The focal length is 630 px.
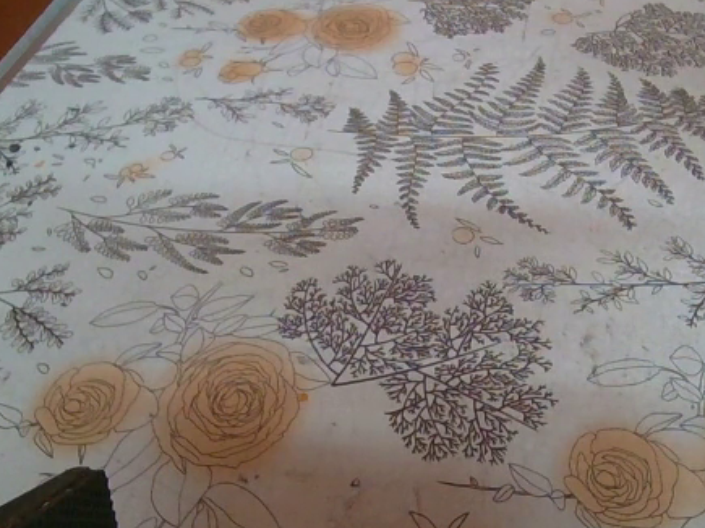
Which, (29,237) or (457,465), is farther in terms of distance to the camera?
(29,237)

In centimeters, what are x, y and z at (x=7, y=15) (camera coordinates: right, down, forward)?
(-20.2, -14.6, 38.9)

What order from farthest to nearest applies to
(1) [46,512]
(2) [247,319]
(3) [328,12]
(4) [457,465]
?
(3) [328,12] → (2) [247,319] → (4) [457,465] → (1) [46,512]

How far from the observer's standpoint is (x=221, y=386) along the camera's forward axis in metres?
0.183

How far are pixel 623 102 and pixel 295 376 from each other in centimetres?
17.0

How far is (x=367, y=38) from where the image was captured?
0.968 ft

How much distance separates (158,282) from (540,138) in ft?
0.484

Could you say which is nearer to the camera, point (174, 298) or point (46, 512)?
point (46, 512)

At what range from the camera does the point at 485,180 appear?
0.226 meters

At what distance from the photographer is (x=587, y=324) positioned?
182 mm

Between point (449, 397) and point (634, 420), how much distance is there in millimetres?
49

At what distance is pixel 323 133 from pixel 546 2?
0.453 ft

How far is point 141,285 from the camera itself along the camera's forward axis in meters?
0.212

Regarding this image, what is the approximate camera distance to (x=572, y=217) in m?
0.210

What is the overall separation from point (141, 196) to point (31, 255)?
4.2cm

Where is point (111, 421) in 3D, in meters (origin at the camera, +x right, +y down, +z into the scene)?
(-0.067, 0.044, 0.180)

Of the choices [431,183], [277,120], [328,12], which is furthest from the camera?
[328,12]

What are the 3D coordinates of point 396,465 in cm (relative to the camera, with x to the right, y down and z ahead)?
(1.1, 5.2, 16.2)

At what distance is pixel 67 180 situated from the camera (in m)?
0.250

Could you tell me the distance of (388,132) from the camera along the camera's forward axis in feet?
0.819

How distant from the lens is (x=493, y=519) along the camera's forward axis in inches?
5.89

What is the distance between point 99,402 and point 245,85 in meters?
0.153

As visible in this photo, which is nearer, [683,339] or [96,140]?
[683,339]
